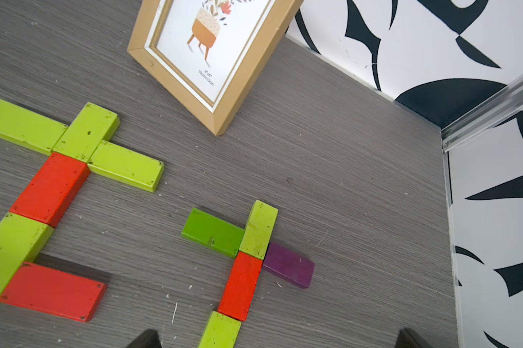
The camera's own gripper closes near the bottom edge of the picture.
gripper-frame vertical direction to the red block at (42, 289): down
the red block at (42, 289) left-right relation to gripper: left
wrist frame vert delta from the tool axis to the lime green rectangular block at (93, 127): up 1.6 inches
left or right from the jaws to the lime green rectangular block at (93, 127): left
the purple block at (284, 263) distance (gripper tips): 7.0 inches
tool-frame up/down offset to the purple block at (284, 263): down 3.6 inches
